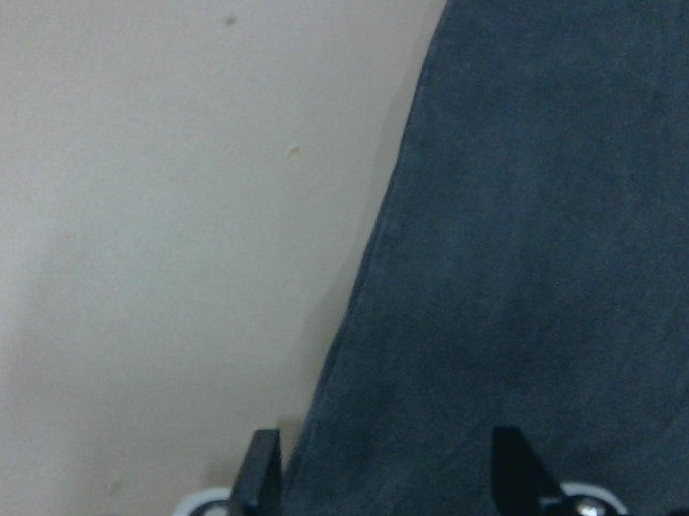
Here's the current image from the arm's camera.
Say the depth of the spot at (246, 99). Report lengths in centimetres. ~20.0 centimetres.
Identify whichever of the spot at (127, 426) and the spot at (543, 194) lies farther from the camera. The spot at (543, 194).
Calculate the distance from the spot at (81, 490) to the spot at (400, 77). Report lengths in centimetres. ~18.9 centimetres.
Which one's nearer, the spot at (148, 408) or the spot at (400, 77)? The spot at (148, 408).
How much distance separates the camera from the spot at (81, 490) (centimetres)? ~16.1 centimetres.
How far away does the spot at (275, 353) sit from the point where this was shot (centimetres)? ~18.2 centimetres.
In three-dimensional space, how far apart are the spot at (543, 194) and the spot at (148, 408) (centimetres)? ~16.8 centimetres.
